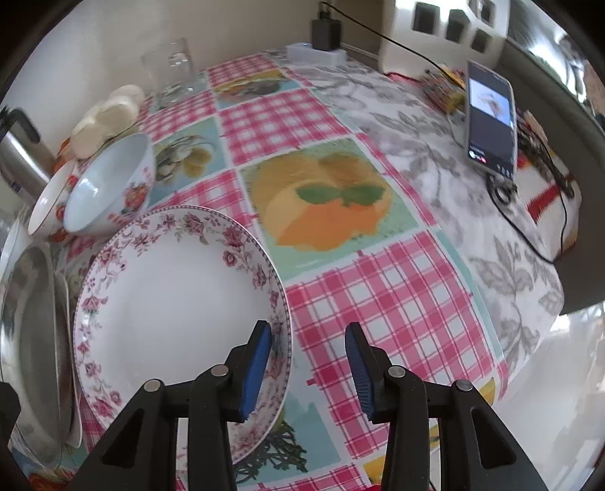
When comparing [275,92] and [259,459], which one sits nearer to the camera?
[259,459]

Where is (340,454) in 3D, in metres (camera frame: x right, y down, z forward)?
(0.020, 0.115, 0.106)

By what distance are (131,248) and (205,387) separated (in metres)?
0.144

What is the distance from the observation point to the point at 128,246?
5.70 inches

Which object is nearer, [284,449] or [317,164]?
[284,449]

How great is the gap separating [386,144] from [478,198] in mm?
109

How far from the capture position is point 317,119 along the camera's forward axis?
0.721 ft

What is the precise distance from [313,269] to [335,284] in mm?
18

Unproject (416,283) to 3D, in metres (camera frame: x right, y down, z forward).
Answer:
(0.075, 0.012, 0.147)

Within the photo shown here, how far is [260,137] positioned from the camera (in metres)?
0.210

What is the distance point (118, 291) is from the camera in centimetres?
14.2

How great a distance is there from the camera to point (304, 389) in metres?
0.125

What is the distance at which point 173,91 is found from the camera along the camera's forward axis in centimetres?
26.2

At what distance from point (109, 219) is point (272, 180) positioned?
0.140 meters

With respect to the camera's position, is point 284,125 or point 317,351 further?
point 284,125

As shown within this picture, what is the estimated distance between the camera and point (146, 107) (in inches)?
11.36

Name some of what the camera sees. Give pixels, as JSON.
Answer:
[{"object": "phone", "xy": [492, 121]}]

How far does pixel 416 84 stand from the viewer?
0.282 m
